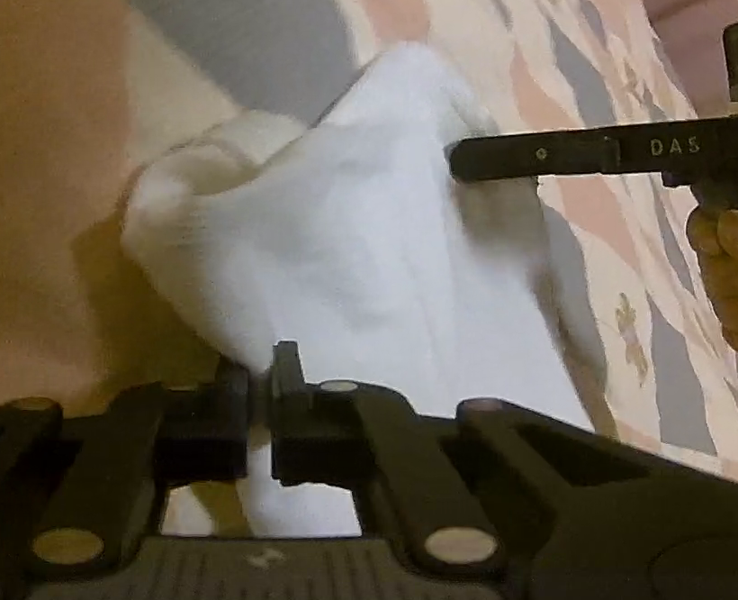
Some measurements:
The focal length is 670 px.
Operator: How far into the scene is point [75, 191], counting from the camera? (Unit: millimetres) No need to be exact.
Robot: 134 mm from the camera.
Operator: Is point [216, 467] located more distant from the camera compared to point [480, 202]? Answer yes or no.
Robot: No.
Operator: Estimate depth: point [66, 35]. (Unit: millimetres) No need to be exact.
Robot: Close to 131 mm.
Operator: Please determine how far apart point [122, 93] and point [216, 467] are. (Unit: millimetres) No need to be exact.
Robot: It comes to 94 mm.
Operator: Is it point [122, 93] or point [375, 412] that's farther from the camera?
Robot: Point [122, 93] lies farther out.
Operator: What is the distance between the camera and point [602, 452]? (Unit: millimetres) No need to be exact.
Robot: The depth is 85 mm.
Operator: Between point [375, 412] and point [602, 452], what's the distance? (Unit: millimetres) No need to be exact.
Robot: It's about 34 mm.
